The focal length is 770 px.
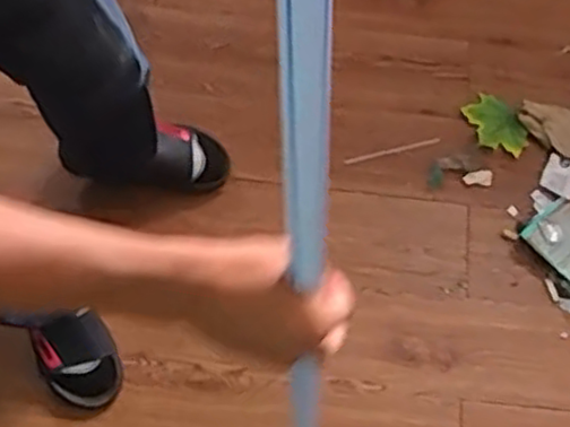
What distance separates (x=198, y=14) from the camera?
1499mm

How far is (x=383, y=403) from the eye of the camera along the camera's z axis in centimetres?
122.0

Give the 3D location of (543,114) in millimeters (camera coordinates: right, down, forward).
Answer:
(474, -181, 1413)

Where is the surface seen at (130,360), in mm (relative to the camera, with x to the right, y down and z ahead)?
(-247, 237, 1235)

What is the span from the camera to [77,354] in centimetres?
119.4

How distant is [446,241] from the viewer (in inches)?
51.92

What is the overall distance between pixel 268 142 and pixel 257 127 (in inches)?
1.48

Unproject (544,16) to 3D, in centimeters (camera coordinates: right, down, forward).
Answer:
(51.8, -39.2, 153.9)

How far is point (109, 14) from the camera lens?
0.76 metres

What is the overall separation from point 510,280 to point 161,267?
3.185ft

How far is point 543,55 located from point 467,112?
213mm

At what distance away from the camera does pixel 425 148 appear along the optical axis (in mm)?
1406

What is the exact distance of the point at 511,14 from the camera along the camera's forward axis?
5.071ft

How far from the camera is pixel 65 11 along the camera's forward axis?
2.265ft

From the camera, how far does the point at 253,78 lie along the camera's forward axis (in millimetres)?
1439
